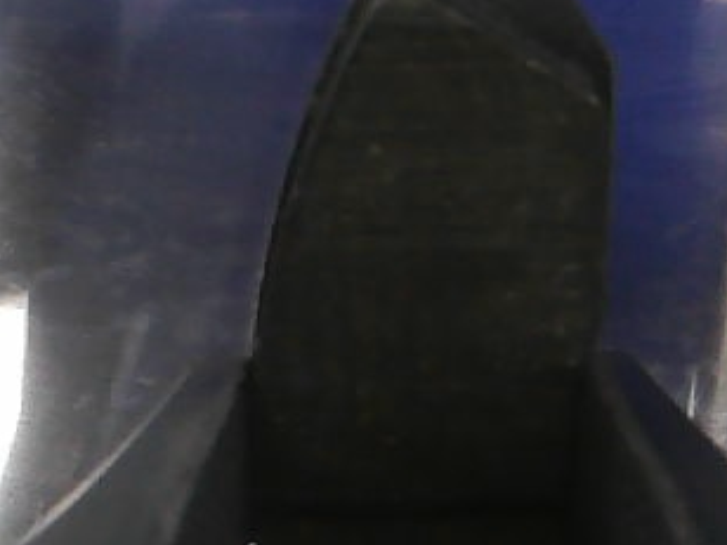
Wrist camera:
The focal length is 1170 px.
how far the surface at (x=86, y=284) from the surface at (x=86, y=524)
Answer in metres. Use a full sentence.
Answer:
The Euclidean distance from the surface at (x=86, y=284) to the surface at (x=86, y=524) measures 0.338 metres.
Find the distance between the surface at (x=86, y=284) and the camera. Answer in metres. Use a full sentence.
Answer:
The surface at (x=86, y=284) appears at a camera distance of 0.420 metres.
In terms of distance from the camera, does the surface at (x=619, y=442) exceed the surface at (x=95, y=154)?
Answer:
No.
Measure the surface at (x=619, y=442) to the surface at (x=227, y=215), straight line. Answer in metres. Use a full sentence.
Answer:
The estimated distance from the surface at (x=227, y=215) to the surface at (x=619, y=442) is 0.344 metres.
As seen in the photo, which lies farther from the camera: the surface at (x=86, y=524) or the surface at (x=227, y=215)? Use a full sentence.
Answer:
Looking at the surface at (x=86, y=524) and the surface at (x=227, y=215), the one further back is the surface at (x=227, y=215).
